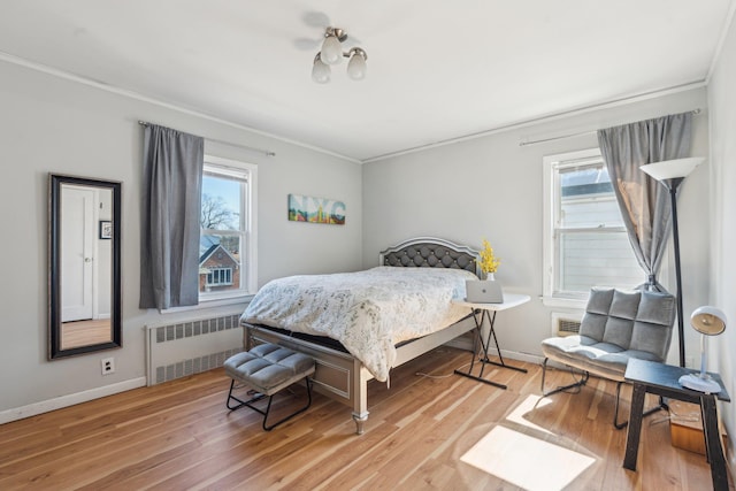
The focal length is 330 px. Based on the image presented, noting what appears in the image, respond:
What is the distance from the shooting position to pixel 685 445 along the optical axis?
203 cm

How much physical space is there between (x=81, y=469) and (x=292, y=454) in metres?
1.18

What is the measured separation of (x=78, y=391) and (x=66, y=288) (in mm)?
839

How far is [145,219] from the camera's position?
9.86 feet

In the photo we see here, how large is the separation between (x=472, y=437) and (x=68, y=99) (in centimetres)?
392

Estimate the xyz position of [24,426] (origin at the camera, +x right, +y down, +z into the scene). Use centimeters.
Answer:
(-240, 126, 233)

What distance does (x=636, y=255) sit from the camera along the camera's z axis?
2920 mm

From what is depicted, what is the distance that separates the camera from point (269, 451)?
2.04m

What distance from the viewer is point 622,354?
8.05ft

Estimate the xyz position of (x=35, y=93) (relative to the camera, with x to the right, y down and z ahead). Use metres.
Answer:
(-2.49, -1.14, 2.49)

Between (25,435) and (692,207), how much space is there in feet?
17.1

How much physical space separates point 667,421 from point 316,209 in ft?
12.9

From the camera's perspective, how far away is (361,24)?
2008mm

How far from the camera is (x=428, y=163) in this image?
14.5 feet

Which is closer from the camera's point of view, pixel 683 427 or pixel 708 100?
pixel 683 427

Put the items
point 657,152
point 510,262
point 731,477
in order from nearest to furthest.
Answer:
point 731,477, point 657,152, point 510,262

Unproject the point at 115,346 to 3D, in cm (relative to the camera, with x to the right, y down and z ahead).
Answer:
(-216, 87, 284)

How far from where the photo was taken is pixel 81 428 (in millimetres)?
2309

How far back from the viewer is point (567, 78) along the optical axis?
8.79 feet

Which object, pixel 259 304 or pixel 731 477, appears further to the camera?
pixel 259 304

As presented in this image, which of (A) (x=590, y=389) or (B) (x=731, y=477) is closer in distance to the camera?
(B) (x=731, y=477)

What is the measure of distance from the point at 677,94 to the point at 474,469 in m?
3.39

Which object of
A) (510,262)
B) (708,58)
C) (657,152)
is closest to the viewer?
(708,58)
